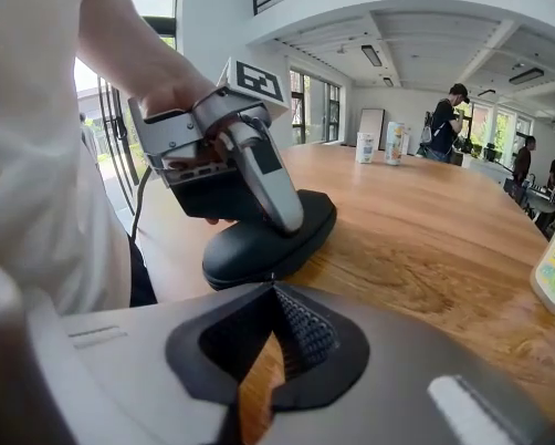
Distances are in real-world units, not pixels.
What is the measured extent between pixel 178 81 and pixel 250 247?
16.0cm

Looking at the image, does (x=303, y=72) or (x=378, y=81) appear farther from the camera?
(x=378, y=81)

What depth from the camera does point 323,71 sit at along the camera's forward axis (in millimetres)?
3254

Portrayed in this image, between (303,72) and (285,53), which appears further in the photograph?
(303,72)

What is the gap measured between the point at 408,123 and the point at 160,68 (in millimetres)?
6521

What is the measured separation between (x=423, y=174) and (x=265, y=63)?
337.6 cm

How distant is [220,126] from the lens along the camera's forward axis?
120 millimetres

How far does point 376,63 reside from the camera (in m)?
2.324

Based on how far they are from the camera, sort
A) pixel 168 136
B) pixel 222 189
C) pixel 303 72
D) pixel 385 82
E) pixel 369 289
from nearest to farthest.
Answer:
pixel 168 136 → pixel 369 289 → pixel 222 189 → pixel 303 72 → pixel 385 82

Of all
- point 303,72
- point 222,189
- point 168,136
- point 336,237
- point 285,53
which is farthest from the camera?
point 303,72

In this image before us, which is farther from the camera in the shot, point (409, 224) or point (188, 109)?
point (409, 224)

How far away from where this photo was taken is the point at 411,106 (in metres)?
3.644

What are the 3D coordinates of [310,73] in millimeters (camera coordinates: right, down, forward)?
(835, -3625, 3132)

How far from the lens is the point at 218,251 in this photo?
5.22 inches

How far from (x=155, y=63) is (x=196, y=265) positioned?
0.686 ft

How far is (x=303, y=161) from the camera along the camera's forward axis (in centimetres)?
55.4

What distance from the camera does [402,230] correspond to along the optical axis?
20.6 centimetres

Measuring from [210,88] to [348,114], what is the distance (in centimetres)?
638.3

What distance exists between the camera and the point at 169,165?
11.8cm

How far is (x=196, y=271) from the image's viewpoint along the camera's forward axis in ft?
0.561

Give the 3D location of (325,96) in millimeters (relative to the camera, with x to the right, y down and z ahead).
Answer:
(1474, -3710, 4068)

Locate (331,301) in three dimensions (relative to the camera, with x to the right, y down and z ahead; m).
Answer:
(0.029, 0.043, 0.086)

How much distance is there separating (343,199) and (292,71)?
14.380ft
